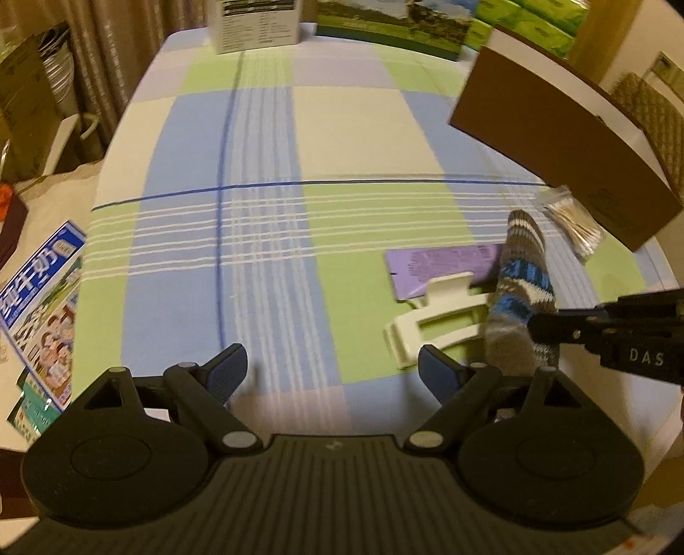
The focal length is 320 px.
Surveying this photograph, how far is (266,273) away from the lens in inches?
8.83

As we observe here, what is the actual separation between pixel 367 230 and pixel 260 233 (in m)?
0.09

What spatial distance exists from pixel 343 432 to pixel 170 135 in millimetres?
318

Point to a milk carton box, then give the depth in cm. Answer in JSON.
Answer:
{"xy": [393, 21], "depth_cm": 41.6}

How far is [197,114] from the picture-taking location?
0.990 ft

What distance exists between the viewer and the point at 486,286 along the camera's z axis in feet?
0.76

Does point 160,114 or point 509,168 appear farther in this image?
point 509,168

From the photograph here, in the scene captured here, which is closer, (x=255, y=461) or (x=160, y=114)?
(x=255, y=461)

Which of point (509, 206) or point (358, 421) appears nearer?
point (358, 421)

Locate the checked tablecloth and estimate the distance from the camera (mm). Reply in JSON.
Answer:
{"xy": [256, 255], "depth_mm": 230}

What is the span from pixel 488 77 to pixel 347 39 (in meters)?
0.30

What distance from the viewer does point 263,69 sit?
14.33 inches

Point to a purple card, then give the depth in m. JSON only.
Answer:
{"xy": [444, 265], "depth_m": 0.228}

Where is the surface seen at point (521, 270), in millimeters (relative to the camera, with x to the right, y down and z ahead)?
(120, 0, 179)

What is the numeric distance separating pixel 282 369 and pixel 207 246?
10.9cm

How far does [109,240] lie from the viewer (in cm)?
21.7

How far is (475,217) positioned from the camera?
28.2cm

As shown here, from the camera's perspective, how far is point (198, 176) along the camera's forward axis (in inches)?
10.20

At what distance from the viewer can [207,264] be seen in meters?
0.22

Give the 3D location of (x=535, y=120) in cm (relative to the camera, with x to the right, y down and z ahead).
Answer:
(23.0, -17.3, 28.0)
